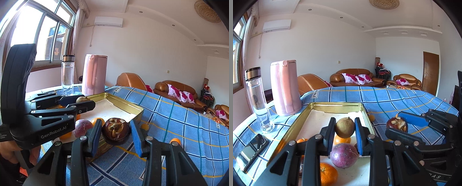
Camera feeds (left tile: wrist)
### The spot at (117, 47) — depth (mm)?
2190 mm.

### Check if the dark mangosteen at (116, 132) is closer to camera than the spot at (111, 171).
Yes

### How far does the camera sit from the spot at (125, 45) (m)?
About 2.170 m.

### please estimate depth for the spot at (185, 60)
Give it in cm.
Approximately 224.3 cm.

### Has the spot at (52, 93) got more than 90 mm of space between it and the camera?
Yes

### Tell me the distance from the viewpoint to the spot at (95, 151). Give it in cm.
I'd say 6.9 cm.

